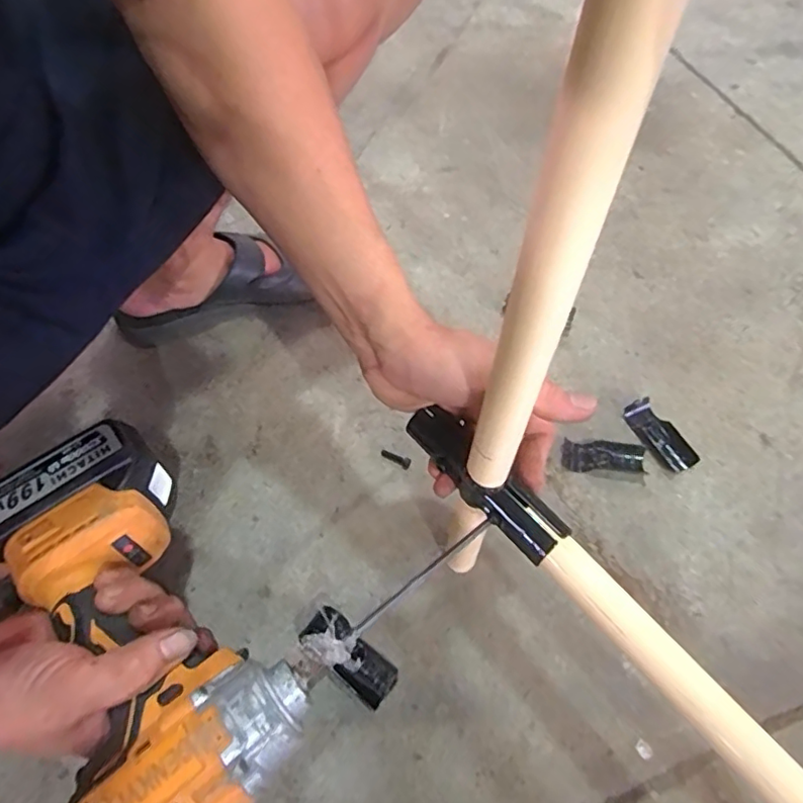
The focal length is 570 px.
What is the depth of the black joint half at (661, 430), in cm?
57.7
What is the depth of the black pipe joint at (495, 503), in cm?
39.5
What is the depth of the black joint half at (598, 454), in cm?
56.7
